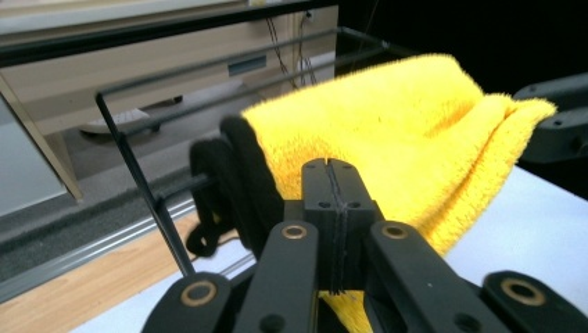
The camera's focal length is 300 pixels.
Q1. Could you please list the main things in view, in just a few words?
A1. Yellow towel, black cloth item, black rack, robot grippers, desk

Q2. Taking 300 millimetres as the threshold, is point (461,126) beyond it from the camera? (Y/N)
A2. N.

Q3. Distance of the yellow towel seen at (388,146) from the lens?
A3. Approximately 149 millimetres.

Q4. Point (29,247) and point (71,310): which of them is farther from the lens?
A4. Point (29,247).

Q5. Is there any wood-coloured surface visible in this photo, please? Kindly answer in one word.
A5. Yes

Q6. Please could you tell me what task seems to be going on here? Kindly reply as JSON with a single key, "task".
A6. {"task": "handling a towel at a rack"}

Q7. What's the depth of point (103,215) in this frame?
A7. Approximately 1226 millimetres.

